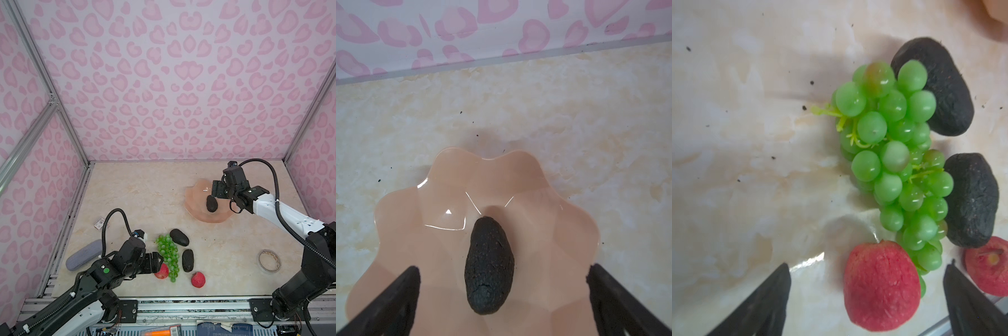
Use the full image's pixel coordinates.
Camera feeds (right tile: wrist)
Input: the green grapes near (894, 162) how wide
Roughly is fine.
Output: 2 centimeters
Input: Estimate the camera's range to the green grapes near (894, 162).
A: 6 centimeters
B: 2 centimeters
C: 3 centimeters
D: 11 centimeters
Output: D
